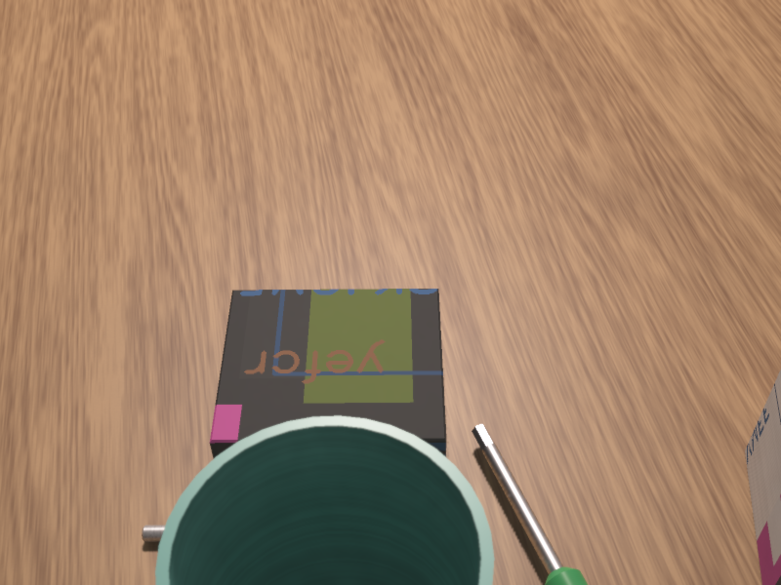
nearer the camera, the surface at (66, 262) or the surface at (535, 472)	surface at (535, 472)
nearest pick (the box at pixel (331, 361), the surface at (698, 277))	box at pixel (331, 361)
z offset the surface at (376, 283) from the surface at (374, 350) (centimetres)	6
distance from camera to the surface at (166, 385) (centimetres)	40
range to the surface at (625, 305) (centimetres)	43
